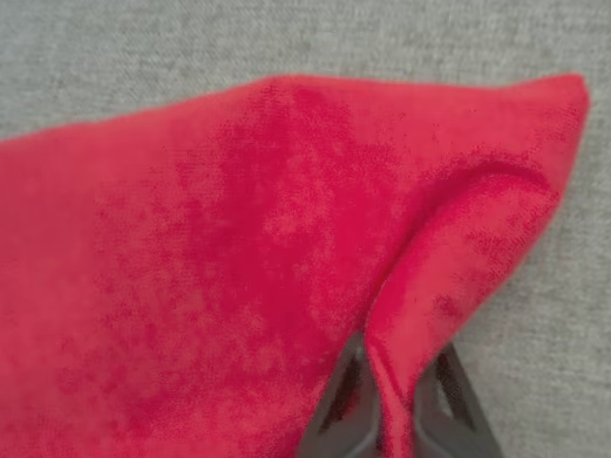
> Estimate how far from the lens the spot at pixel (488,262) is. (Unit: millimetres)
I'd estimate 95mm.
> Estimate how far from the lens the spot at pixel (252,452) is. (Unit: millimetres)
I'd estimate 98mm.
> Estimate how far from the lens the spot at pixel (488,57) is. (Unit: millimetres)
I'd estimate 115mm.
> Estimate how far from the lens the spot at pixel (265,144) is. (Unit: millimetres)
I'd estimate 108mm.
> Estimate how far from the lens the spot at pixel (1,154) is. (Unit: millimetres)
I'd estimate 129mm.
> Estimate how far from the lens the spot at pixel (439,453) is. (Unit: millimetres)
I'd estimate 70mm.
